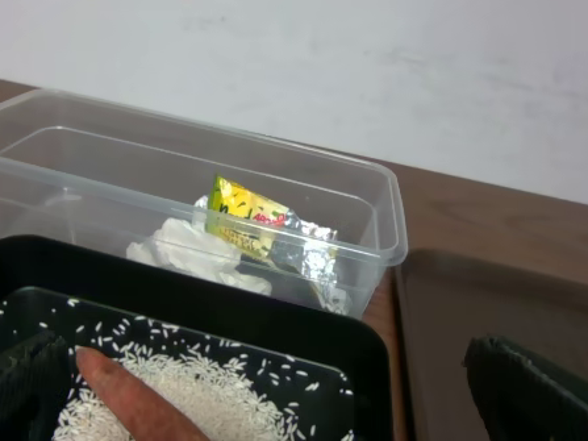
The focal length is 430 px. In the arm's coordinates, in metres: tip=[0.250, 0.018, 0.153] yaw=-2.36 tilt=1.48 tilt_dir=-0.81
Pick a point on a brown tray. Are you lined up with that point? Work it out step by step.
Brown tray: at (468, 298)
Where the gripper would land, going straight down: below the image
Error right in the image ≈ 0.211 m
Error up in the image ≈ 0.219 m
Image right, in the arm's axes = (cos(yaw), sin(yaw)) = (cos(-2.36), sin(-2.36)) = (-0.710, -0.704)
Image up, in the arm's axes = (-sin(yaw), cos(yaw)) = (0.704, -0.710)
Move = error right · image right + error up · image up = 0.211 · (-0.710, -0.704) + 0.219 · (0.704, -0.710) = (0.004, -0.304) m
Target = tip + move = (0.250, 0.018) + (0.004, -0.304) = (0.254, -0.286) m
Length of the move = √(0.004² + (-0.304)²) = 0.304 m
Lined up (within 0.02 m)? 0.304 ≥ 0.02, so no
